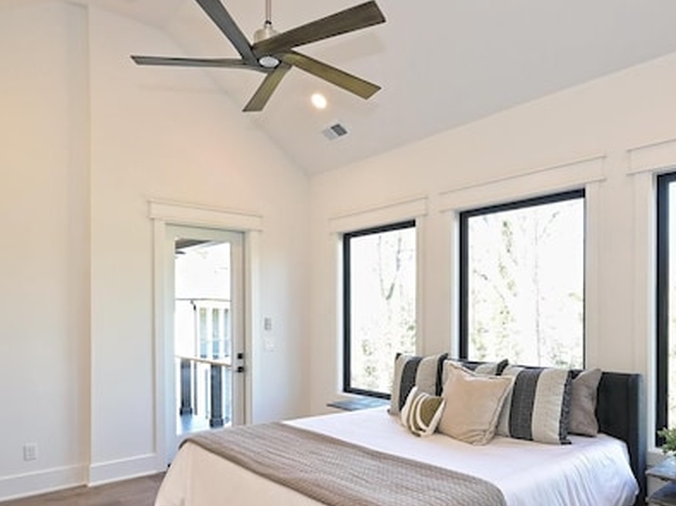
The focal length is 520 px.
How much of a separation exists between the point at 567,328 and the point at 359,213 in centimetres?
238

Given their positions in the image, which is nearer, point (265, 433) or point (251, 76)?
point (265, 433)

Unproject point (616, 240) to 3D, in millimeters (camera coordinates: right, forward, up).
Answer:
(1785, 3241, 71)

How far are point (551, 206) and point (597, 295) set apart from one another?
82cm

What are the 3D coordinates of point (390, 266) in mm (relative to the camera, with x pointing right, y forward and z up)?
(530, 5149, -153)

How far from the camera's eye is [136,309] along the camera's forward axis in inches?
188

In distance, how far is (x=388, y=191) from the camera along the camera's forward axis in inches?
196

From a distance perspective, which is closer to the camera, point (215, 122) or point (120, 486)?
point (120, 486)

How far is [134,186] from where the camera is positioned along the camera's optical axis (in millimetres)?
4903

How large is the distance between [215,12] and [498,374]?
2577 mm

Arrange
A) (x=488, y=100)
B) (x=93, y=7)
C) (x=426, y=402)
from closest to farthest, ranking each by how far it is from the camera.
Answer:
(x=426, y=402) → (x=488, y=100) → (x=93, y=7)

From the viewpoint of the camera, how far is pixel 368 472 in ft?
7.50

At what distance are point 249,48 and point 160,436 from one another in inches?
140

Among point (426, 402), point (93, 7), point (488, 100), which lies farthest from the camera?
point (93, 7)

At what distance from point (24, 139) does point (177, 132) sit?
1.22m

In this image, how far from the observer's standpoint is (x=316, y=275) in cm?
586

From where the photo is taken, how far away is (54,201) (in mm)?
4636

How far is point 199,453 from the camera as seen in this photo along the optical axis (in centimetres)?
285

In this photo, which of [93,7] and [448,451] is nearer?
[448,451]

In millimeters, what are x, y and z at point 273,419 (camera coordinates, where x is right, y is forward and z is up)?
(-669, 5454, -1778)

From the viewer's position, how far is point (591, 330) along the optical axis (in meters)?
3.32

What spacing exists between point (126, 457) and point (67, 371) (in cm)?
89

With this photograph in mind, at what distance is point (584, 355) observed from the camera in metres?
3.37
